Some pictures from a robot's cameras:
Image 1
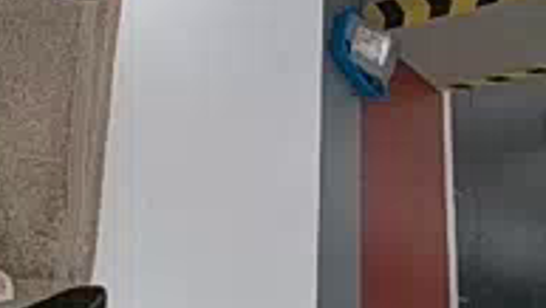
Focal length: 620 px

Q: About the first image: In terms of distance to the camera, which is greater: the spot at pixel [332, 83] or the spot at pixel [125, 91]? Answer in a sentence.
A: Comparing how far the spot at pixel [332, 83] and the spot at pixel [125, 91] are from the camera, the farther is the spot at pixel [332, 83].
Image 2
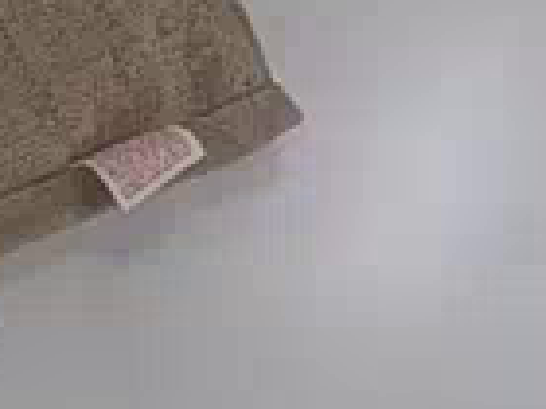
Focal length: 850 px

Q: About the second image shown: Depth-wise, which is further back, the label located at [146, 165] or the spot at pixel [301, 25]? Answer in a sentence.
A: Comparing the spot at pixel [301, 25] and the label located at [146, 165], the more distant object is the spot at pixel [301, 25].
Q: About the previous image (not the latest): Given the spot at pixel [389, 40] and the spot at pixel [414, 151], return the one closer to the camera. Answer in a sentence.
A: From the camera's viewpoint, the closer of the spot at pixel [389, 40] and the spot at pixel [414, 151] is the spot at pixel [389, 40].
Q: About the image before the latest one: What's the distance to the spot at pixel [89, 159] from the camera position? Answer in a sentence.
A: In camera coordinates, the spot at pixel [89, 159] has a depth of 1.0 feet.
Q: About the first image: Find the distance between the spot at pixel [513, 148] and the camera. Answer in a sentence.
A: The picture puts the spot at pixel [513, 148] at a depth of 13.1 feet.
